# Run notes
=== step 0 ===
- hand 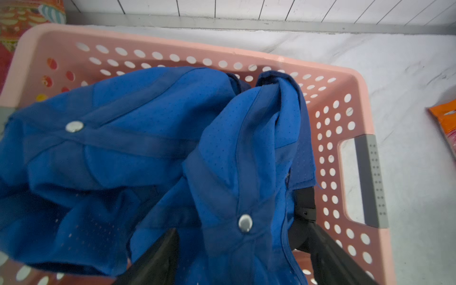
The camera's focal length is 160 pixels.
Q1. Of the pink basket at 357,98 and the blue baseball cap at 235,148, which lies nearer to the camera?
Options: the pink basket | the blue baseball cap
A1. the blue baseball cap

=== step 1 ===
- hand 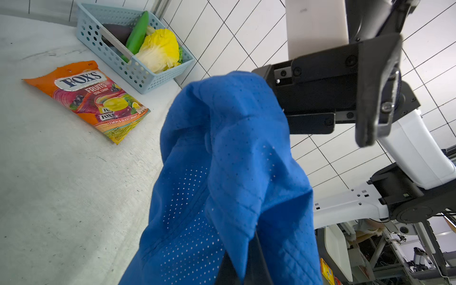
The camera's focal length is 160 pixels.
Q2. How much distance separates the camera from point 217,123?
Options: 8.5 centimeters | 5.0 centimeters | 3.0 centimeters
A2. 8.5 centimeters

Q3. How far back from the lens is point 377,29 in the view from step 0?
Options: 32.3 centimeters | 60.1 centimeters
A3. 32.3 centimeters

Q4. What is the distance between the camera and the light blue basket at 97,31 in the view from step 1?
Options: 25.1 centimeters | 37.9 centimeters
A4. 37.9 centimeters

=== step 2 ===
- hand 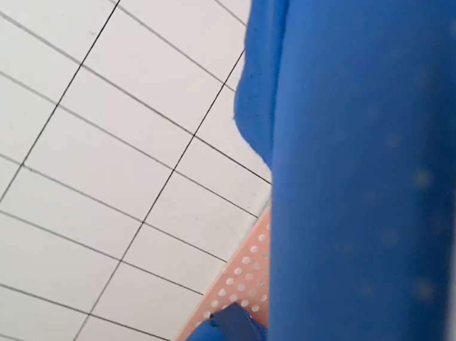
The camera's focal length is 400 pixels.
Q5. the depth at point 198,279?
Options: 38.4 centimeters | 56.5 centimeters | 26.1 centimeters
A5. 56.5 centimeters

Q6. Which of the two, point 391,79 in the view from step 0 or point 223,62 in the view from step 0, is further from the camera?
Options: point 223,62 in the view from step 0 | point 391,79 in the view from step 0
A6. point 391,79 in the view from step 0

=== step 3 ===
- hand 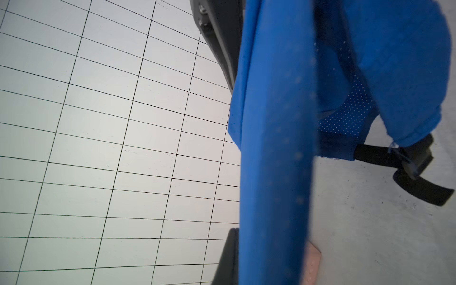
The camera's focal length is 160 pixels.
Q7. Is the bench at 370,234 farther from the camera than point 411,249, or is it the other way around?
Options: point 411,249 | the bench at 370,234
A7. the bench at 370,234

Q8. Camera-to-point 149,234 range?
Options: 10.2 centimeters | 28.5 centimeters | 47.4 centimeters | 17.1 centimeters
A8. 47.4 centimeters

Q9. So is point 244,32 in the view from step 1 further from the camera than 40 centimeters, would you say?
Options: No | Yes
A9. Yes

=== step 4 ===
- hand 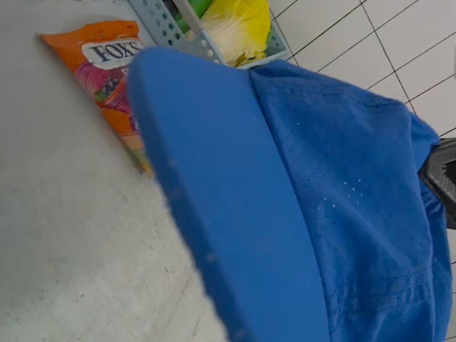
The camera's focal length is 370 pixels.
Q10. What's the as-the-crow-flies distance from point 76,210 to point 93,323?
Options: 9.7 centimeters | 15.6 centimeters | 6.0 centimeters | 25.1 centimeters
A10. 9.7 centimeters

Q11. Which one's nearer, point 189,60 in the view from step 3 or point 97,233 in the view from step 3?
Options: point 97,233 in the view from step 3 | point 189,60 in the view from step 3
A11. point 97,233 in the view from step 3

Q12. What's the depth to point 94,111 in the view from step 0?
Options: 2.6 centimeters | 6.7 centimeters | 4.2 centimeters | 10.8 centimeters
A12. 10.8 centimeters

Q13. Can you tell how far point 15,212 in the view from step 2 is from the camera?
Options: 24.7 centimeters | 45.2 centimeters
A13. 45.2 centimeters

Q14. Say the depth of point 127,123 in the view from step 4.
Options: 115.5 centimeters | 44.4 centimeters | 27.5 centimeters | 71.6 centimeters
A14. 44.4 centimeters

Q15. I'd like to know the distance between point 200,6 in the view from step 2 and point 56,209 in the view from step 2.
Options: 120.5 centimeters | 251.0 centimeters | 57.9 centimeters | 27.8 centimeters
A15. 27.8 centimeters

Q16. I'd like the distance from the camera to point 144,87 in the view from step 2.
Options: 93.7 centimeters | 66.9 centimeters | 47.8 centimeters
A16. 47.8 centimeters

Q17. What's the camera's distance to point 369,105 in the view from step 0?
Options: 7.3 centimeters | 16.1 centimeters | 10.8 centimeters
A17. 16.1 centimeters

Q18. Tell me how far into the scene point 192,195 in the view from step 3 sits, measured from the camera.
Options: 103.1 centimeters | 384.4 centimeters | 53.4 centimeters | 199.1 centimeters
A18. 53.4 centimeters

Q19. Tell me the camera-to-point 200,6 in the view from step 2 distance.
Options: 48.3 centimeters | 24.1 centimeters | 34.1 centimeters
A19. 48.3 centimeters

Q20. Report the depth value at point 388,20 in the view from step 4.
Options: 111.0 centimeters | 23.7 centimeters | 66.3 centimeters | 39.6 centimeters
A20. 66.3 centimeters

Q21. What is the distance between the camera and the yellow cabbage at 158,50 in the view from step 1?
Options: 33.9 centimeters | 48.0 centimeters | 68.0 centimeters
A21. 48.0 centimeters

